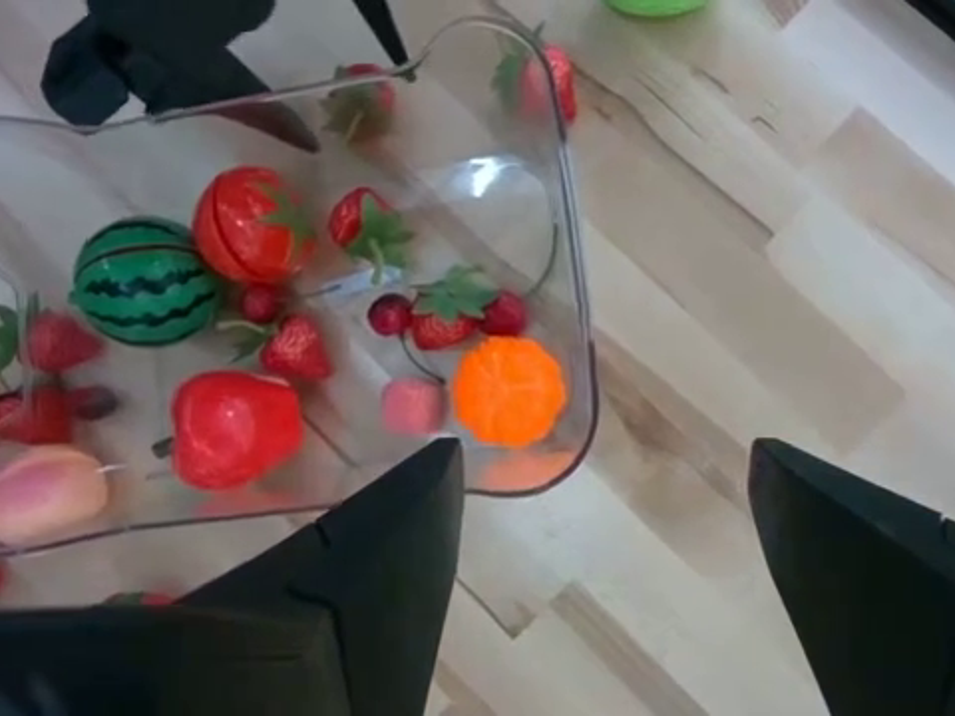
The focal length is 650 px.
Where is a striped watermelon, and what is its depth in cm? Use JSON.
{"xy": [138, 279], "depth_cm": 28.8}
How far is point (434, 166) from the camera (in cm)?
33.8
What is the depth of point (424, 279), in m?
0.335
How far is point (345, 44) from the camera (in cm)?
34.8
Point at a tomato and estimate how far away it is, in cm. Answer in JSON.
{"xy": [247, 215], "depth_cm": 29.0}
